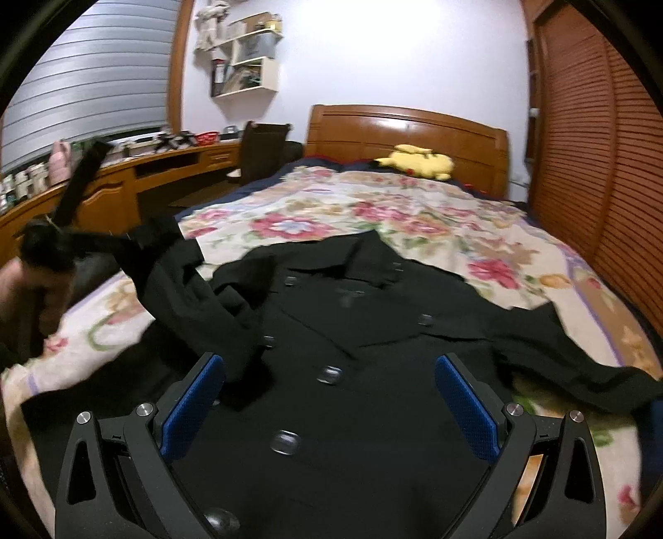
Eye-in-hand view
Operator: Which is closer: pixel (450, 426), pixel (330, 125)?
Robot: Pixel (450, 426)
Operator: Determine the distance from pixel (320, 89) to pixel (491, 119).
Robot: 4.1 ft
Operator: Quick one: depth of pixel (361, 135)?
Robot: 5.2 ft
